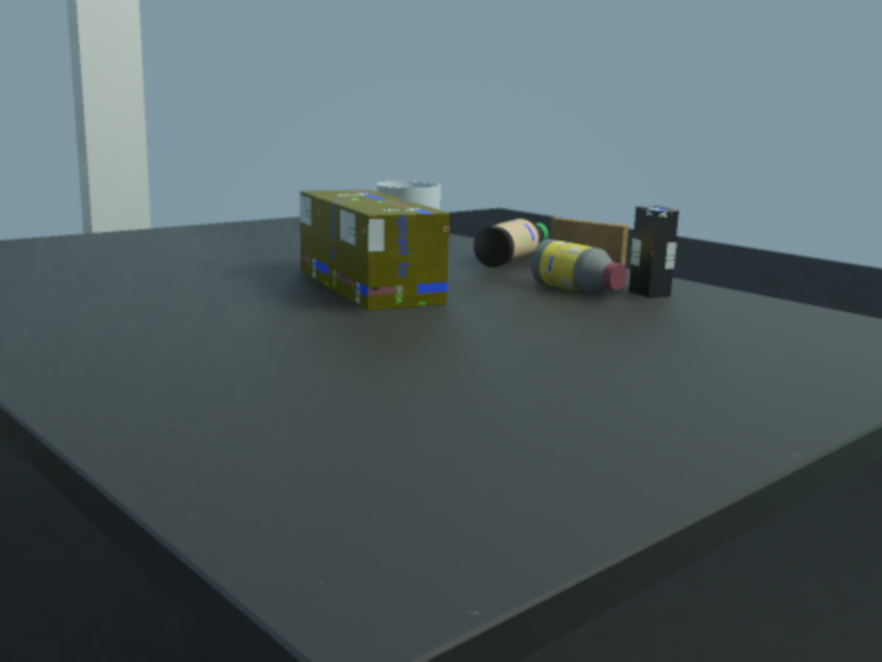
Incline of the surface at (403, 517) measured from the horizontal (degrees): 0
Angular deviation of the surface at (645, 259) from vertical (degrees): 1
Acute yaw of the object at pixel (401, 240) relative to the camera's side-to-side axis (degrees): 63
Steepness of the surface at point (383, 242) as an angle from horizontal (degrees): 90
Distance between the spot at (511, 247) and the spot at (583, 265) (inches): 7.0
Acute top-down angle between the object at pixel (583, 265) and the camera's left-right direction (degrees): 49
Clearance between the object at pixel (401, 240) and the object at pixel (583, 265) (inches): 5.6
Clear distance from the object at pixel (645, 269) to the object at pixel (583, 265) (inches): 1.0
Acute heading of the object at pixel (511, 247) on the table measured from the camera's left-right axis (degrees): 61
